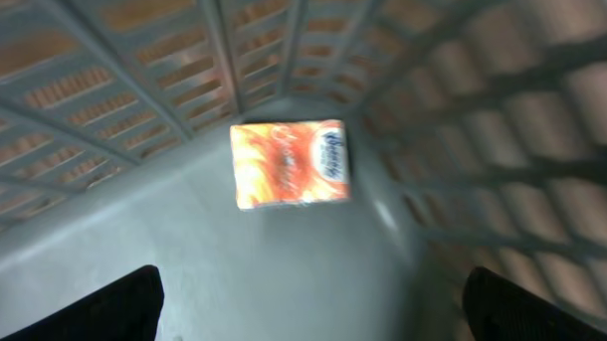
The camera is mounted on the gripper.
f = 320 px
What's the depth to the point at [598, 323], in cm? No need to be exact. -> about 14 centimeters
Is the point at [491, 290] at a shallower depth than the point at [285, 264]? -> yes
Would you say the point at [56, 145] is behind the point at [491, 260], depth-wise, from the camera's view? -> no
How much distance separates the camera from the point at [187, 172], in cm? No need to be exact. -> about 22 centimeters
